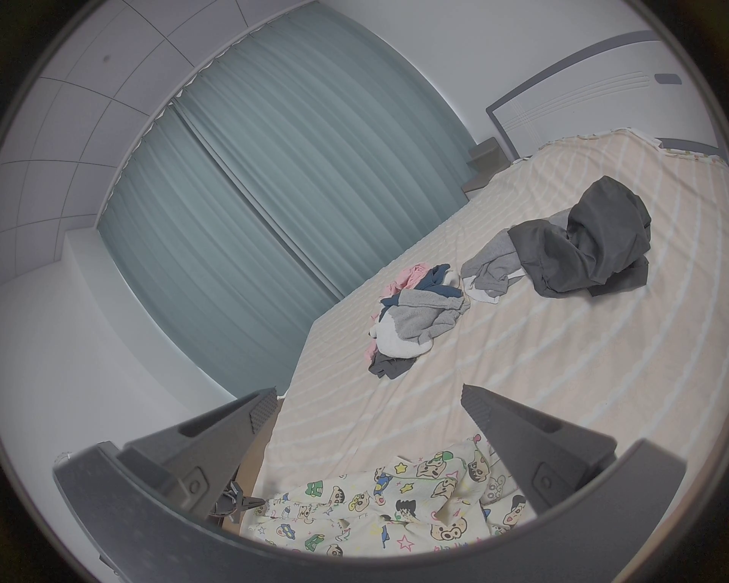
* **the point at [351, 428] observed depth (feet):** 1.4
* **foreground pick, the point at [485, 338] vs the point at [333, 397]:** point at [485, 338]
* **the point at [241, 350] depth (from camera) (feet):** 5.2
* **the point at [226, 352] observed depth (feet):** 5.2
* **the point at [334, 266] observed depth (feet):** 4.8
* **the point at [437, 220] depth from viewpoint (feet):** 4.7
